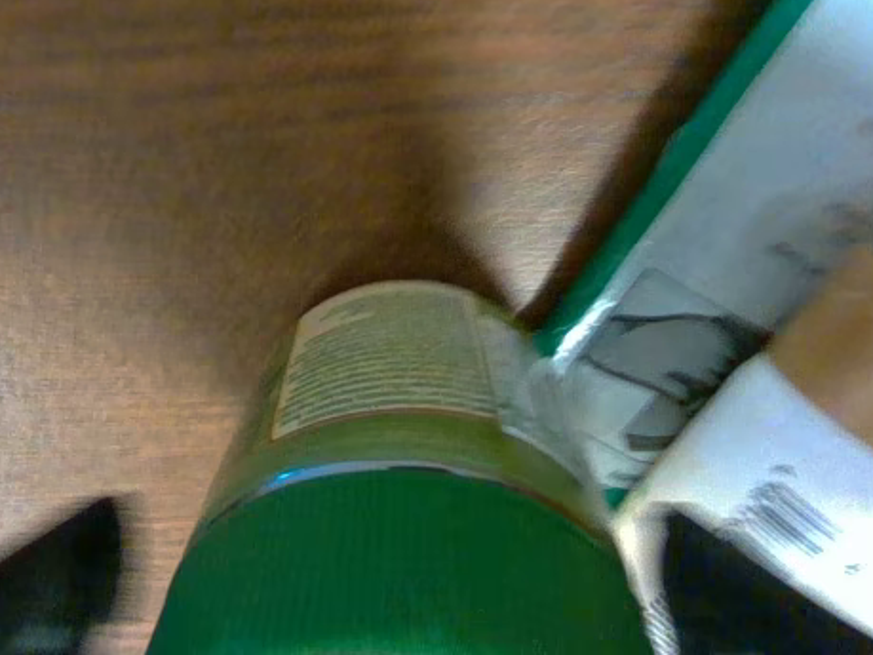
left or right to line up w/ the green packet at (x=826, y=158)?

right

Along the gripper's forward direction, how far do the fingertips have left to the green packet at (x=826, y=158)? Roughly is fine.

~0.04 m

Find how much the green packet at (x=826, y=158) is above or below the end effector axis, per the wrist camera. Roughly is fine.

up: 0.05 m

